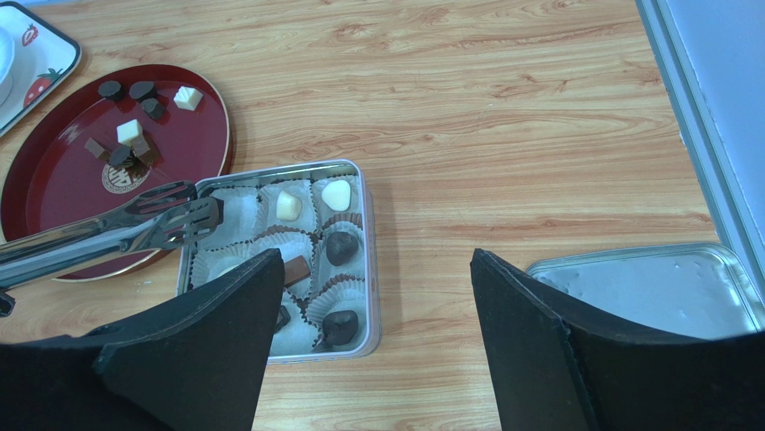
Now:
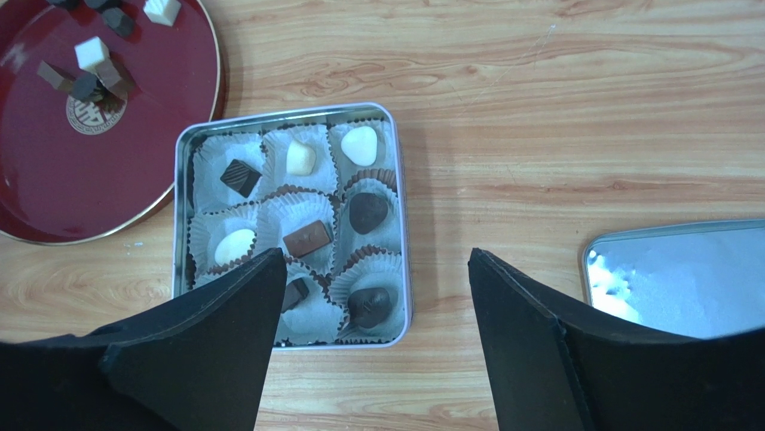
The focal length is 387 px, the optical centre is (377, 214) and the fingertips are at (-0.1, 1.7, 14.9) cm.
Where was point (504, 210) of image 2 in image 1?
[456, 245]
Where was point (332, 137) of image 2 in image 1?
[314, 189]
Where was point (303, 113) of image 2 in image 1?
[292, 169]
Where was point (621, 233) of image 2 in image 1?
[554, 261]
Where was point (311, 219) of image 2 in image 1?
[294, 255]
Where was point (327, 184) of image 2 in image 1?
[309, 226]
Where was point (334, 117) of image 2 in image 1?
[316, 173]
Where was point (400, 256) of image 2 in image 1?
[365, 281]
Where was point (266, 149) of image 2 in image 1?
[261, 199]
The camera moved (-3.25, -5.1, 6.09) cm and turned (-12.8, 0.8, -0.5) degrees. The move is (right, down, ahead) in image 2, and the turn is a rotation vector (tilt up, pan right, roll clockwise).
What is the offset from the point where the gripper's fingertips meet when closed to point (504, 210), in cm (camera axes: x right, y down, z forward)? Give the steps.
In image 1: (456, 245)
Lens distortion: small
Corrected for the turn = (456, 245) rotated by (12.8, -0.8, 0.5) degrees = (451, 159)
Parallax in x = 451 − 504 = -53 px
Pixels from centre = 451 − 377 = 74 px
Depth = (focal length × move right − pixels from centre × move ahead) ÷ parallax = (387 × (-3.25) − 74 × 6.09) ÷ (-53) = (-1257.75 − 450.66) ÷ (-53) = -1708.41 ÷ (-53) = 32.2 cm
Right of the camera = (x − centre x) × depth ÷ focal length = (504 − 377) × 32.2 ÷ 387 = 10.6 cm
Down from the camera = (y − centre y) × depth ÷ focal length = (210 − 214) × 32.2 ÷ 387 = -0.3 cm
From the fingertips = (right, down, depth) − fingertips = (10.6, -0.3, 32.2) − (-0.1, 1.7, 14.9) = (10.7, -2.0, 17.3) cm
Between the fingers? no
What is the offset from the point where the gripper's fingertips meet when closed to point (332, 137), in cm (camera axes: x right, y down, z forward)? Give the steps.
In image 1: (314, 189)
Lens distortion: small
Corrected for the turn = (314, 189) rotated by (12.8, -0.8, 0.5) degrees = (306, 99)
Parallax in y = 99 − 137 = -38 px
Pixels from centre = 99 − 214 = -115 px
Depth = (focal length × move down − pixels from centre × move ahead) ÷ parallax = (387 × (-5.1) − (-115) × 6.09) ÷ (-38) = (-1973.7 − (-700.35)) ÷ (-38) = -1273.35 ÷ (-38) = 33.5 cm
Right of the camera = (x − centre x) × depth ÷ focal length = (332 − 377) × 33.5 ÷ 387 = -3.9 cm
Down from the camera = (y − centre y) × depth ÷ focal length = (137 − 214) × 33.5 ÷ 387 = -6.7 cm
From the fingertips = (right, down, depth) − fingertips = (-3.9, -6.7, 33.5) − (-0.1, 1.7, 14.9) = (-3.8, -8.4, 18.6) cm
Between the fingers? no
